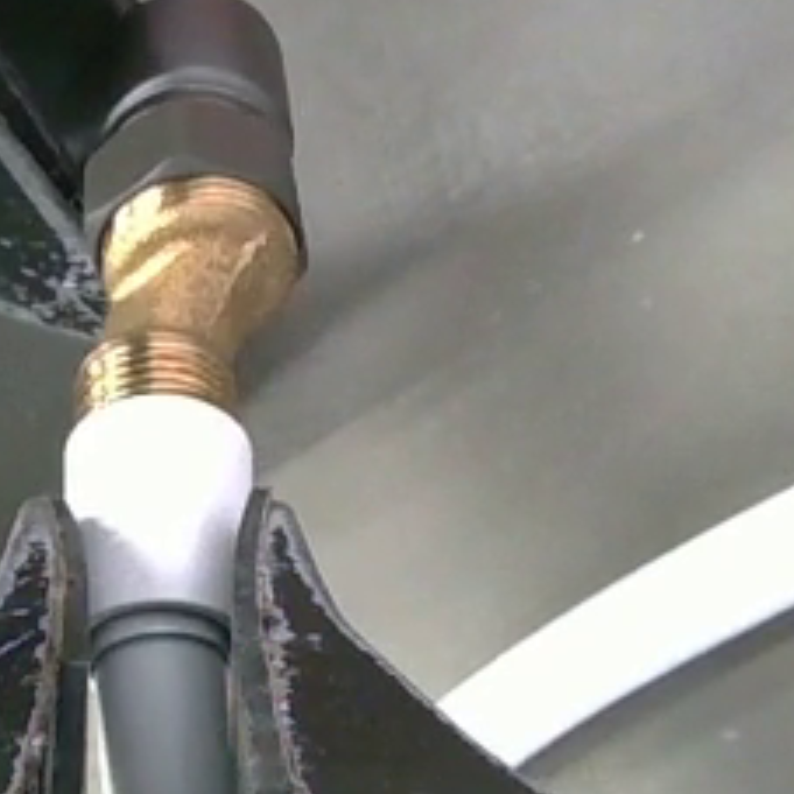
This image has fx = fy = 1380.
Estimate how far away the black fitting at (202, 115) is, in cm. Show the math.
Real size: about 2.5 cm
Edges: (108, 117), (286, 114)
Size in the image = sqrt((286 - 108)^2 + (117 - 114)^2) = 178 px
Distance = focal length * real size / size in the image = 1380 * 2.5 / 178 = 19.4 cm
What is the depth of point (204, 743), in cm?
13.3
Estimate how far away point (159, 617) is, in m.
0.138
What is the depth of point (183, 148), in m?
0.176
